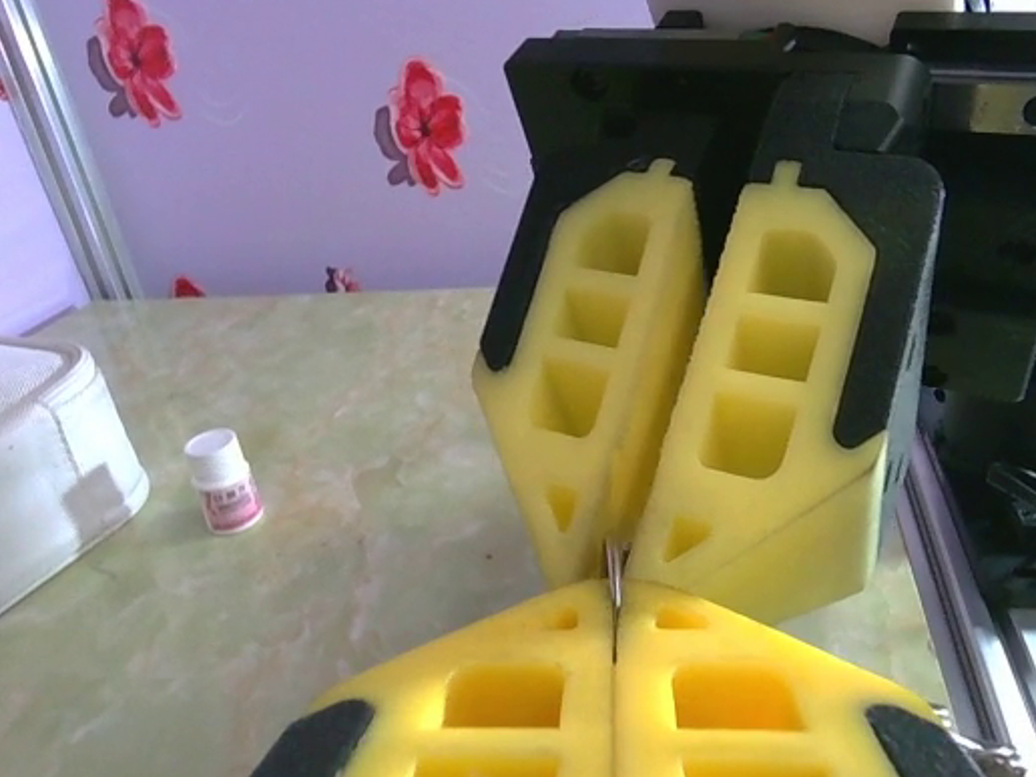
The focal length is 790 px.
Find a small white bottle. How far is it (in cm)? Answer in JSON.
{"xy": [225, 484], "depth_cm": 40.8}
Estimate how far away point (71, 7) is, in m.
0.703
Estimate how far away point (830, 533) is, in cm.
9.6
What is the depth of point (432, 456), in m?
0.468
